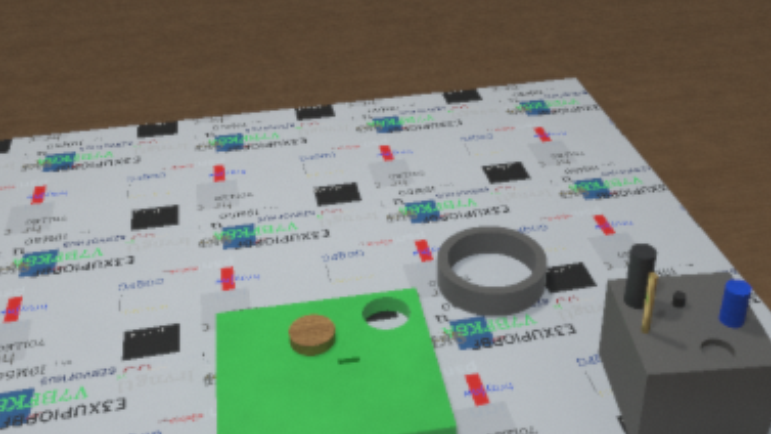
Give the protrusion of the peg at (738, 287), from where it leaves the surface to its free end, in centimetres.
2.9 centimetres
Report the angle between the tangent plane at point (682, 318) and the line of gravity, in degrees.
89 degrees
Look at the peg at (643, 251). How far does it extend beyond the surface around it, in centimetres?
4.5 centimetres
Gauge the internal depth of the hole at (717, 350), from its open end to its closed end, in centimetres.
0.6 centimetres
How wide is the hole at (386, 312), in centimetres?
3.9 centimetres
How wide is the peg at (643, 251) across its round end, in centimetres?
1.8 centimetres
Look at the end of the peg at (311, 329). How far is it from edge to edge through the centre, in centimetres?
3.5 centimetres
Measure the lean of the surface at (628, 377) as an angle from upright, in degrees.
0 degrees
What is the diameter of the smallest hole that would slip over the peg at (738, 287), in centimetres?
1.7 centimetres
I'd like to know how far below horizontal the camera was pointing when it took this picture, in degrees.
35 degrees
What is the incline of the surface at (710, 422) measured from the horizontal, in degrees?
90 degrees
